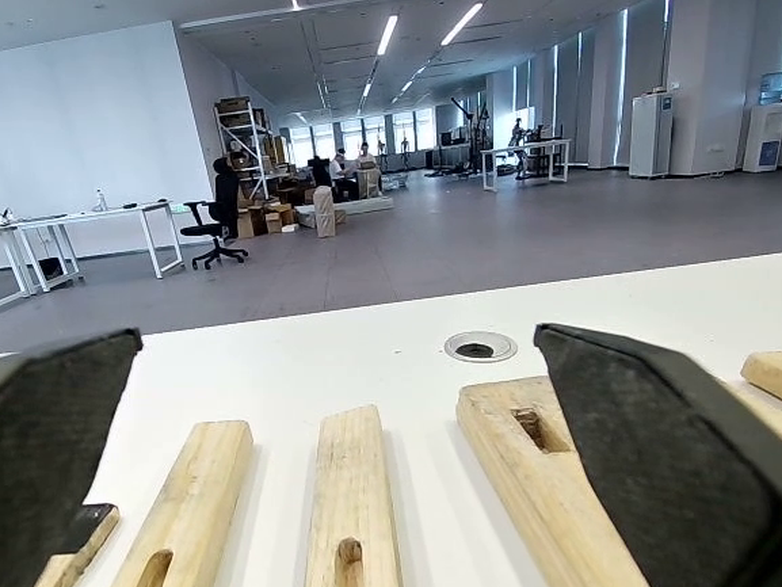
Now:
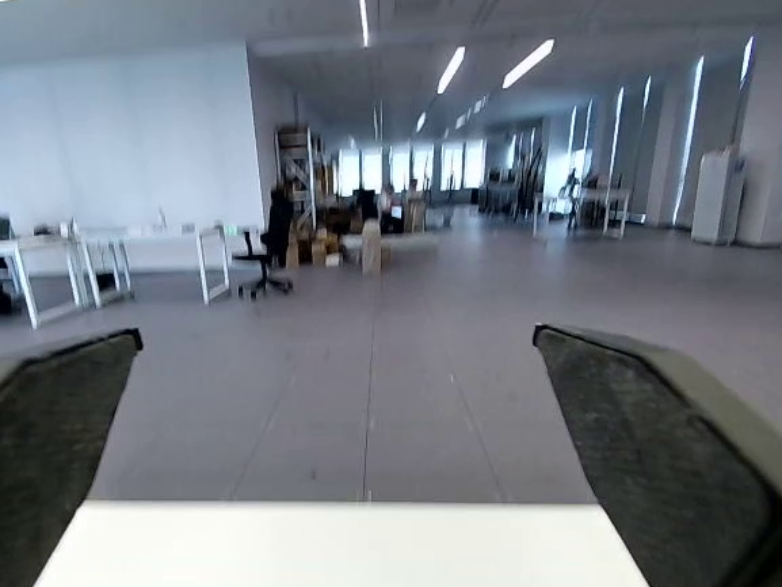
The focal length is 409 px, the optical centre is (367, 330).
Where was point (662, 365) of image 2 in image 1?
on the gripper
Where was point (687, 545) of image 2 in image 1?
on the gripper
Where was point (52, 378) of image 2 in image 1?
on the gripper
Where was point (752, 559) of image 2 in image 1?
on the gripper
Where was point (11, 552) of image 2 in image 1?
on the gripper
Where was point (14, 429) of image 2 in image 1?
on the gripper
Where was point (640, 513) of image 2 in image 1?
on the gripper
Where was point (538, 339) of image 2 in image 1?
on the gripper
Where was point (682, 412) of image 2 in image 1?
on the gripper
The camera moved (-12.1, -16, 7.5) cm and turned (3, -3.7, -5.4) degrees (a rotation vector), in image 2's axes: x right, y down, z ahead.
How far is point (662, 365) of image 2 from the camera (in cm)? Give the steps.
Same point in image 1: it moves with the camera, so can't triangulate
Depth ≈ 6.3 cm
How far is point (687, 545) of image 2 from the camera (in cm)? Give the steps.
Same point in image 1: it moves with the camera, so can't triangulate
Depth ≈ 5.7 cm
